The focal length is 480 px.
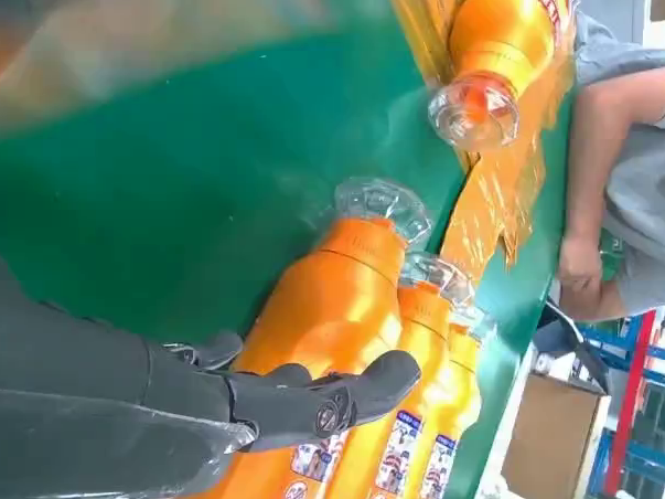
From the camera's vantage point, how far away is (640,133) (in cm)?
77.9

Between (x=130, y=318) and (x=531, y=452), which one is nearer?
(x=130, y=318)

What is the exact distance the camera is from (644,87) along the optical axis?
27.84 inches

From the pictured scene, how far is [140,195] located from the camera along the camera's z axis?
8.09 inches

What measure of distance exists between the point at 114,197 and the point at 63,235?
2.6 cm

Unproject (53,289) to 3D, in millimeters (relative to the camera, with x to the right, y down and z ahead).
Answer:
(-112, 16, 183)

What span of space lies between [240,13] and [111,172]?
0.102 m

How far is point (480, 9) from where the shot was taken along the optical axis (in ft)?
1.176

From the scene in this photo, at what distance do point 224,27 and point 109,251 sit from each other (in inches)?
4.62

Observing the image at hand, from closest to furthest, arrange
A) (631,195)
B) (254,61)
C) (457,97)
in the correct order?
(254,61), (457,97), (631,195)

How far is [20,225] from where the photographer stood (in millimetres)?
168

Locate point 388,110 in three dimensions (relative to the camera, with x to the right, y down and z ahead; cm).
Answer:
(4.0, -10.1, 35.1)

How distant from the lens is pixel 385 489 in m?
0.312

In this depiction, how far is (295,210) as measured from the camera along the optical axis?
292mm

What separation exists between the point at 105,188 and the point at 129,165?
1.5 cm

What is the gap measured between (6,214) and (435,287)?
0.289 m

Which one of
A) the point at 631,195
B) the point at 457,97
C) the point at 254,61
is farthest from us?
the point at 631,195

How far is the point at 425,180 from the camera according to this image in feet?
1.377

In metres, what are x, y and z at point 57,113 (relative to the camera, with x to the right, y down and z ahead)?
(-0.103, -0.051, 0.170)

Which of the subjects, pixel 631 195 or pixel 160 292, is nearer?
pixel 160 292

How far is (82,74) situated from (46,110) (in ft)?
0.066

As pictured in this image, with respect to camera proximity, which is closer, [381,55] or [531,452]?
[381,55]

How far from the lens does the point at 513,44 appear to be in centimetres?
35.8
